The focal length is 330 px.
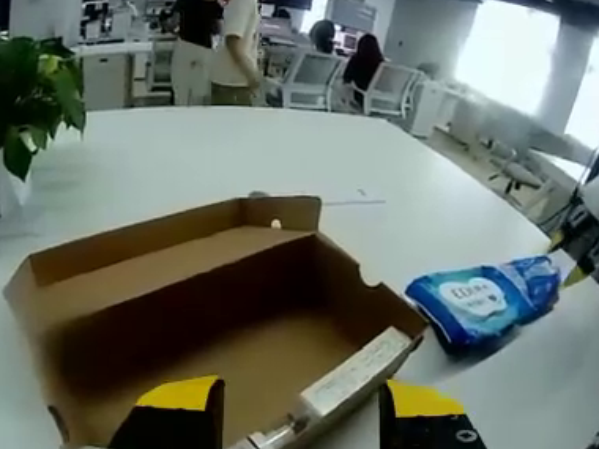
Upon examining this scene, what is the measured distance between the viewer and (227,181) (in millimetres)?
593

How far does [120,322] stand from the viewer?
0.23 m

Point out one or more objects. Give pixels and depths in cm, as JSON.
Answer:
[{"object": "blue wipes pack", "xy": [484, 300], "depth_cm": 37.1}, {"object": "brown cardboard shoe box", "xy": [208, 300], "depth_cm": 29.0}]

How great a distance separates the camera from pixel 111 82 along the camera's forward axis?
2.45 meters

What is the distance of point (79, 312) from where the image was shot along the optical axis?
209mm

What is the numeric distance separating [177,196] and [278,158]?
0.877 ft

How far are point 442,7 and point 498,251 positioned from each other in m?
5.50

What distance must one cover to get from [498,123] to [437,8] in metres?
2.36

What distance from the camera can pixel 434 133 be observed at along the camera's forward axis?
165.44 inches

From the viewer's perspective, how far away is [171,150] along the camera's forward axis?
670 mm

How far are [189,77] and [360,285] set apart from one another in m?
2.65

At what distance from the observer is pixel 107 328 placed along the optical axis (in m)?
0.23

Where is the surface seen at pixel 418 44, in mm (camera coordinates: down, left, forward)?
(-3022, -1989, 4735)

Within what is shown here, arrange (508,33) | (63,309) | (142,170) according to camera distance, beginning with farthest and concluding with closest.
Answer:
(508,33)
(142,170)
(63,309)

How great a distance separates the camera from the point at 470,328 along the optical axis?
324mm

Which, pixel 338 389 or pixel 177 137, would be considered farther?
pixel 177 137

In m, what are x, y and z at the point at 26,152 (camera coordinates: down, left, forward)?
(-0.097, 0.361, 0.321)

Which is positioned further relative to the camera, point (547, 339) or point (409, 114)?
point (409, 114)
